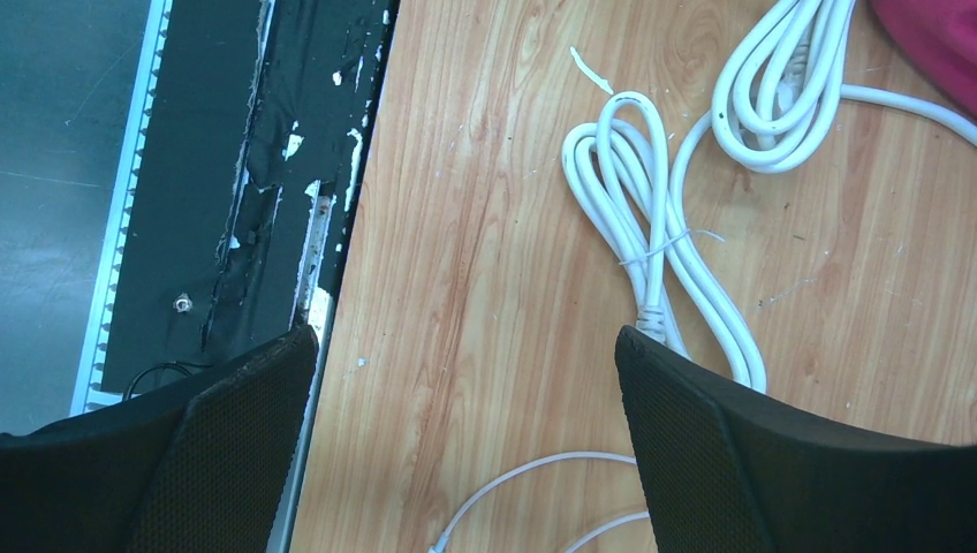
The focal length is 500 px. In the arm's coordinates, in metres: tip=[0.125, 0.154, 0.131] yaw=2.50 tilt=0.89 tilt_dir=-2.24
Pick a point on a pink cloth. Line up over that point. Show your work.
Pink cloth: at (931, 25)
Where the gripper would land: (464, 314)
Gap right in the picture ≈ 0.226 m
Gap up in the picture ≈ 0.142 m
Picture right, in the arm's axes = (cos(yaw), sin(yaw)) = (cos(2.50), sin(2.50)) = (-0.801, 0.598)
Picture up, in the arm's axes = (-sin(yaw), cos(yaw)) = (-0.598, -0.801)
Move = gap right × picture right + gap up × picture up = 0.226 × (-0.801, 0.598) + 0.142 × (-0.598, -0.801) = (-0.266, 0.021) m
Target = tip + move = (0.125, 0.154) + (-0.266, 0.021) = (-0.141, 0.175) m
Distance to move = √((-0.266)² + 0.021²) = 0.267 m
Lined up to begin with (within 0.02 m)? 0.267 ≥ 0.02, so no
